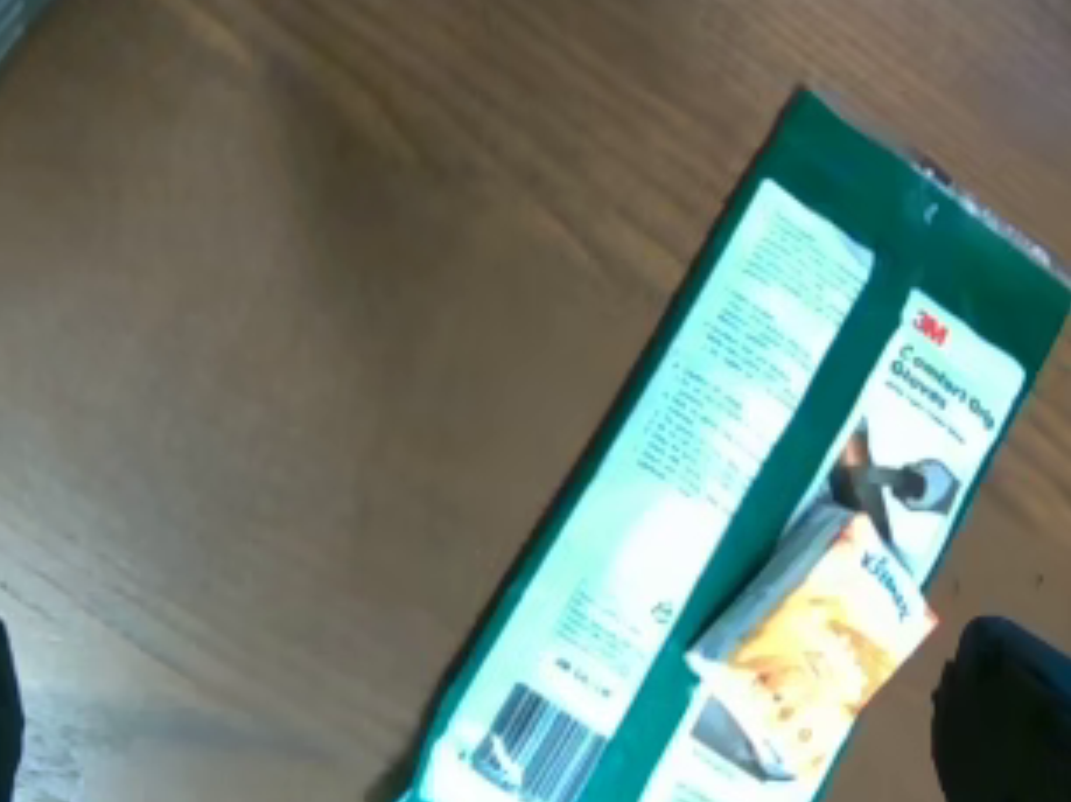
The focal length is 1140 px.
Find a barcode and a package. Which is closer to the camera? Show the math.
Barcode: at (533, 761), depth ≈ 35.9 cm
Package: at (869, 309), depth ≈ 41.5 cm
Compare the depths: 35.9 < 41.5
Answer: barcode
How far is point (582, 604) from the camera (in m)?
0.370
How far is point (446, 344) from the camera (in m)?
0.382
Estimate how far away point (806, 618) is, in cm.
36.1
